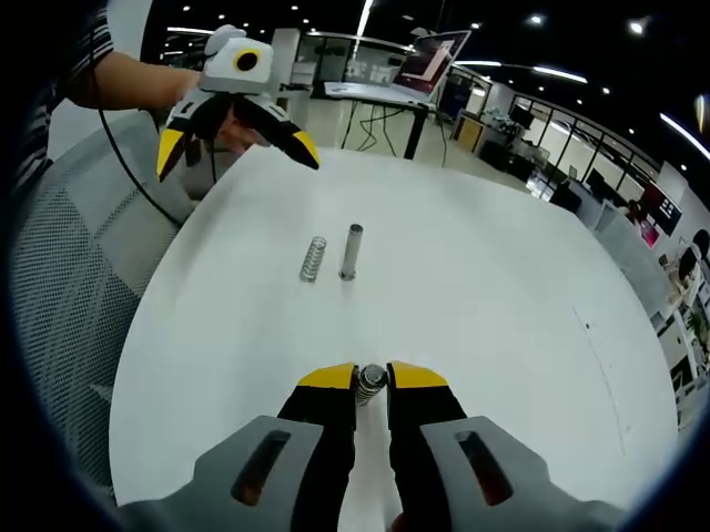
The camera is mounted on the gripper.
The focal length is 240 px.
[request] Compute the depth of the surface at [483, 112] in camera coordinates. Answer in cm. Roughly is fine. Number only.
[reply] 419
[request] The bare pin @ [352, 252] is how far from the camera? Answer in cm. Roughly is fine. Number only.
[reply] 21
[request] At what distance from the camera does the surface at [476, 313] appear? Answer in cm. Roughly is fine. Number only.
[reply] 23
